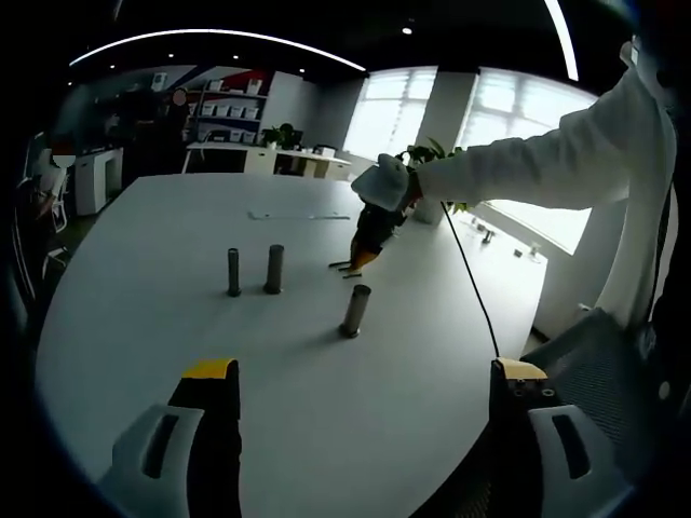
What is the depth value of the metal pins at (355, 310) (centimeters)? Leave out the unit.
24.9
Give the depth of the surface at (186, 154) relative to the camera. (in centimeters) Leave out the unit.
205.7
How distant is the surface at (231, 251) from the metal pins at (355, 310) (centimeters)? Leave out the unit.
15.9
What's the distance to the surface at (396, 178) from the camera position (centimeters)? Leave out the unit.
28.1
